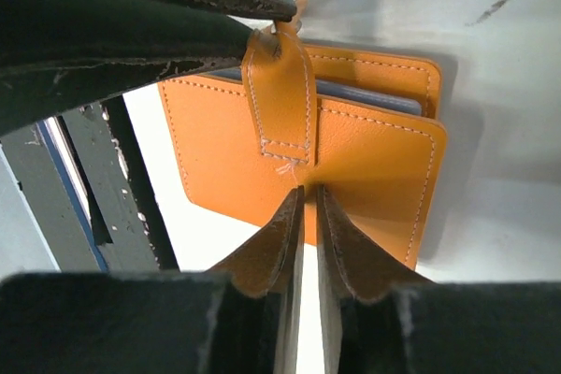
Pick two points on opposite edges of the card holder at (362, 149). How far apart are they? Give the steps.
Real size ≈ 10.1 cm
Edges: (162, 97), (439, 168)
Size in the image = √((439 - 162)² + (168 - 97)²) = 286 px
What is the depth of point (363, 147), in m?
0.127
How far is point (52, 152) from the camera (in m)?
0.244
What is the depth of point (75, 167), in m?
0.246
